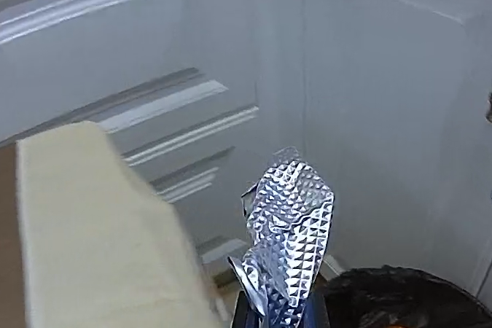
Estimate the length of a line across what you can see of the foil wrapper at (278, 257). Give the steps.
Real size ≈ 2.1 cm
Opposite edges: (247, 251), (319, 266)
Apparent size = sqrt((319 - 247)^2 + (266 - 251)^2) = 74 px
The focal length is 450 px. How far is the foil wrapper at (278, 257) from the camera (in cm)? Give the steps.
Distance = focal length * real size / apparent size = 450 * 2.1 / 74 = 12.8 cm
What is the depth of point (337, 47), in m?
0.521
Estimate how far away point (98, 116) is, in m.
0.524
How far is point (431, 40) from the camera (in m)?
0.397
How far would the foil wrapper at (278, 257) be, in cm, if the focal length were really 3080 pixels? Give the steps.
Distance = focal length * real size / apparent size = 3080 * 2.1 / 74 = 87.4 cm
